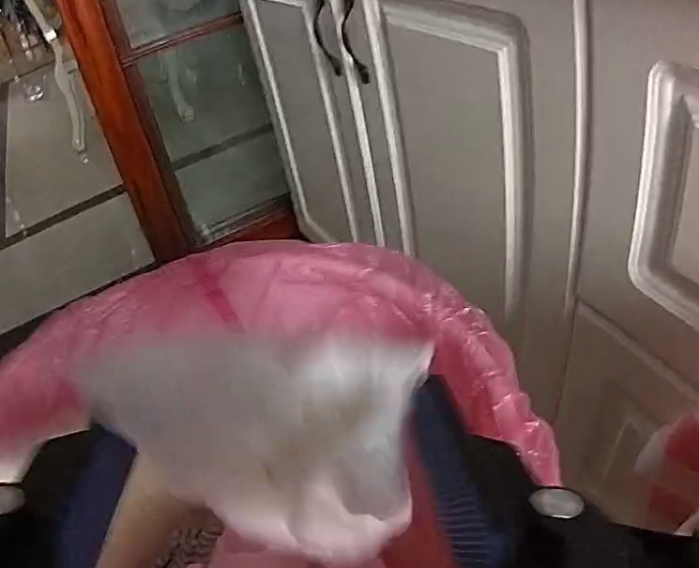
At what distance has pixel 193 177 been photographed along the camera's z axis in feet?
4.264

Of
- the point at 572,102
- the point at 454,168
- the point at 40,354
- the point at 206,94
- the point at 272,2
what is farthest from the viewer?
the point at 206,94

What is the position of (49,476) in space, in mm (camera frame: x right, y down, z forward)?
(-49, 33, 84)

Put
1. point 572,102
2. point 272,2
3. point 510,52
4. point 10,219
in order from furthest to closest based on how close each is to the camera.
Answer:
point 10,219 > point 272,2 > point 510,52 > point 572,102

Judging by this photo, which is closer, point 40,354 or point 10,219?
point 40,354

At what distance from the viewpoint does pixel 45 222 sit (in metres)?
1.830

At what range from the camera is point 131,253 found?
1.568 metres

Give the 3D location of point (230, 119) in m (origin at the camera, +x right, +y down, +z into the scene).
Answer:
(-0.270, -0.378, 1.277)

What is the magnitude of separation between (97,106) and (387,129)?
66.9cm

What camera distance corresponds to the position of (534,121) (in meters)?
0.492

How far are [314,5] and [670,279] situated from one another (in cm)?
56.9

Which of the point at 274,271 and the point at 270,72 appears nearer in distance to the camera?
the point at 274,271

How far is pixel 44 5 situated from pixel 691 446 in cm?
247.2

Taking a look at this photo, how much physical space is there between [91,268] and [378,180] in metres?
1.060

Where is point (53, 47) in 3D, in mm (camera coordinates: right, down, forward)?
(-1199, -969, 2010)

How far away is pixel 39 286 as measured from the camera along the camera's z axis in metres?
1.518

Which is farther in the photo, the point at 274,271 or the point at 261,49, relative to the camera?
the point at 261,49

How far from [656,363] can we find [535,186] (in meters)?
0.204

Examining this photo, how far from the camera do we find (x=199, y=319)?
293 millimetres

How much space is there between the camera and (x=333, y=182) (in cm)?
98.9

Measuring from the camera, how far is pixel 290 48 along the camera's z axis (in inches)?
34.35

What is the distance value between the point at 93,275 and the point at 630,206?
1.440 meters

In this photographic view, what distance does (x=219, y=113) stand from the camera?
1.258 metres
